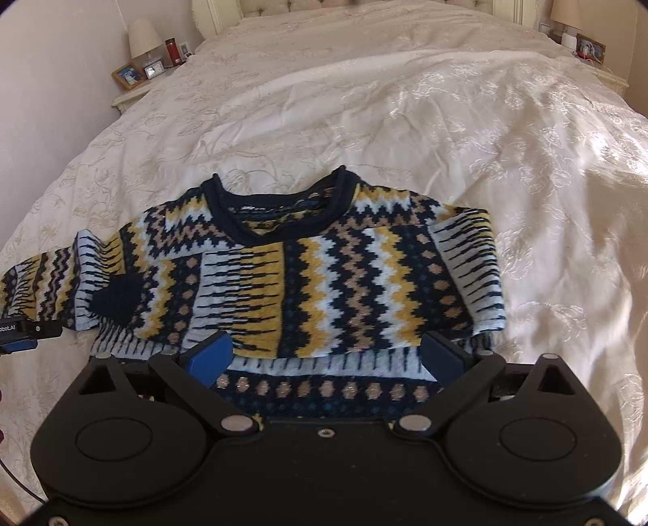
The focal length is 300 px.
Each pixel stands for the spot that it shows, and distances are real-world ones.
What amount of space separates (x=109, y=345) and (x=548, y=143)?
62.0cm

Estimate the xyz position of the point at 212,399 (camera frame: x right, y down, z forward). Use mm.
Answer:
(-28, 32, 64)

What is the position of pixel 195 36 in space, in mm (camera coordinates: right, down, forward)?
(-766, -1336, 1237)

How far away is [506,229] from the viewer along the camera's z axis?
0.863 feet

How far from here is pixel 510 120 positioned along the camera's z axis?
0.404m

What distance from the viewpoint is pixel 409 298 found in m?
0.236

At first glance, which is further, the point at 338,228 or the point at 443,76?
the point at 443,76

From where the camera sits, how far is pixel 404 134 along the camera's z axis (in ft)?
1.219

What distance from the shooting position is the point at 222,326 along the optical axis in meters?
0.242

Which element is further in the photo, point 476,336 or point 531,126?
point 531,126

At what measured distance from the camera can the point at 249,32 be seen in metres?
0.944

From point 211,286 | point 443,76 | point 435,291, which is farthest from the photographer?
point 443,76

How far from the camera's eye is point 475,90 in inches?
18.99

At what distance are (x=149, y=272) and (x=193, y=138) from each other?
12.26 inches

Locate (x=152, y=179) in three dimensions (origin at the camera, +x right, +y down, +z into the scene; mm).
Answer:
(-275, -137, 401)

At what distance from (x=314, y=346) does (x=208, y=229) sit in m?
0.184

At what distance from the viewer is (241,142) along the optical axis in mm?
421

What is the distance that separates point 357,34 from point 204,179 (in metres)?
0.868

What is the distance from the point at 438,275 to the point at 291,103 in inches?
16.39

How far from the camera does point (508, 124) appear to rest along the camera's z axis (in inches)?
15.58

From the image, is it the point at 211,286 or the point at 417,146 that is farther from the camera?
the point at 417,146

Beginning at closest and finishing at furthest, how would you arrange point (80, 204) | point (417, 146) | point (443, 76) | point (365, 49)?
point (417, 146) < point (80, 204) < point (443, 76) < point (365, 49)

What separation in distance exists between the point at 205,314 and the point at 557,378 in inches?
10.19
